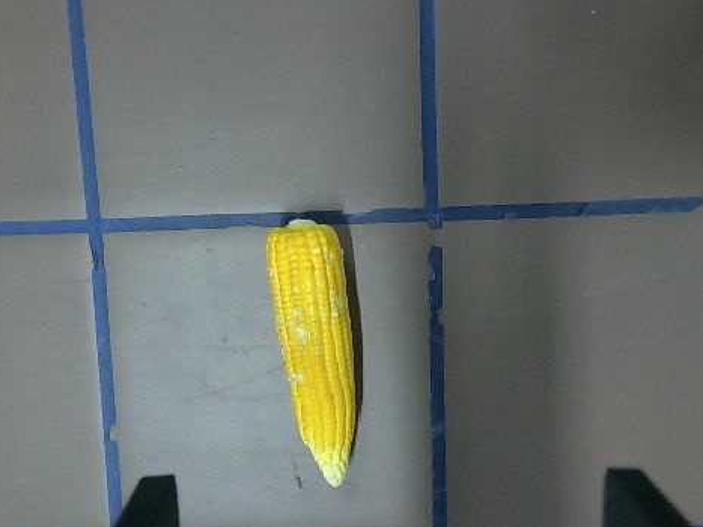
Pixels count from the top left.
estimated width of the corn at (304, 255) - 4.6 cm
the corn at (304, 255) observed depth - 44.8 cm
